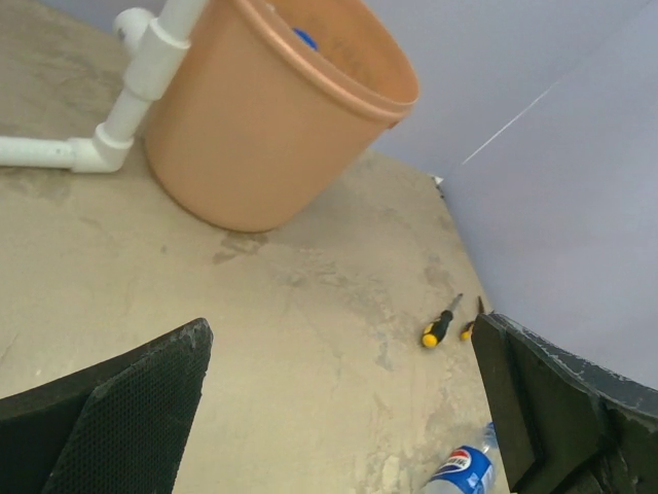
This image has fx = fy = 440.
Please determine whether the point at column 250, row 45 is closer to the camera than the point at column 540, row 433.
no
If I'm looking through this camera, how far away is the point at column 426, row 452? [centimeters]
52.8cm
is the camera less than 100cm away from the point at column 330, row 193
yes
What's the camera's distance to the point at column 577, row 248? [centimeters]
78.7cm
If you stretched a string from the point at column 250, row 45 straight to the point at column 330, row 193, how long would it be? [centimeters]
36.2cm
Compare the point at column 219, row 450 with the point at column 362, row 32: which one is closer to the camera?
the point at column 219, row 450
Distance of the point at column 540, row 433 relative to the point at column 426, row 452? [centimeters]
48.8cm
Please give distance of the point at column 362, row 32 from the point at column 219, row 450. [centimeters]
48.7cm
